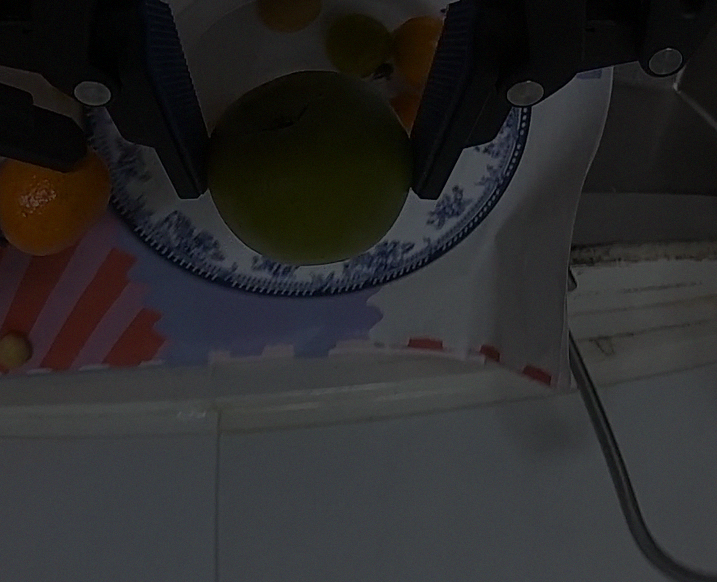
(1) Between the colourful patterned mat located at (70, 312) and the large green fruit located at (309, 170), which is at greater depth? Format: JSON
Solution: {"answer": "colourful patterned mat"}
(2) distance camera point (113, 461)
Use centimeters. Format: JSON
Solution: {"answer_cm": 31.1}
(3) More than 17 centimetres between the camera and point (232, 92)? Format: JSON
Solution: {"answer": true}
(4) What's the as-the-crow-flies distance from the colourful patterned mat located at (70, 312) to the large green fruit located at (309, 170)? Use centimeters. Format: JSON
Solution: {"answer_cm": 28.7}
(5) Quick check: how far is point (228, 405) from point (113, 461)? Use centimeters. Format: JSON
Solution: {"answer_cm": 9.6}
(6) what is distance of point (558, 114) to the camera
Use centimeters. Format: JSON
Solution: {"answer_cm": 24.4}
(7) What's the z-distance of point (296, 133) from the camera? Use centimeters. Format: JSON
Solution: {"answer_cm": 9.8}
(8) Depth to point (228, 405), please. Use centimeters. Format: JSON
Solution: {"answer_cm": 33.8}
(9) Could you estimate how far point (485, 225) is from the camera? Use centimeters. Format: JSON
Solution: {"answer_cm": 30.1}
